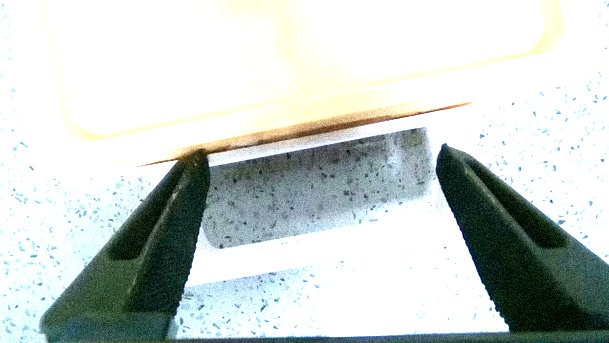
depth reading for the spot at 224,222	174 mm
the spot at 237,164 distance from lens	173 mm
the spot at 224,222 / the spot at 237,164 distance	34 mm
